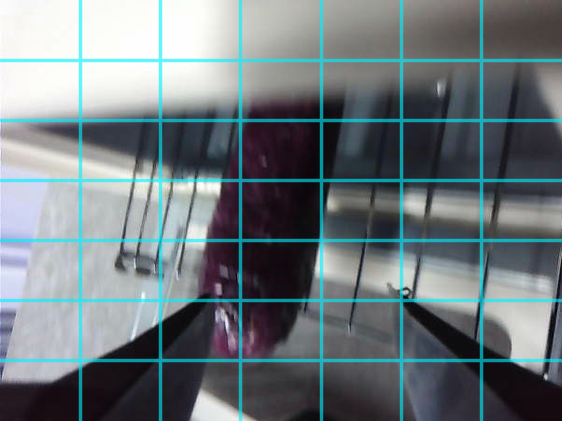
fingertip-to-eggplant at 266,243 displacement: left by 1 centimetre; up by 1 centimetre; forward by 3 centimetres
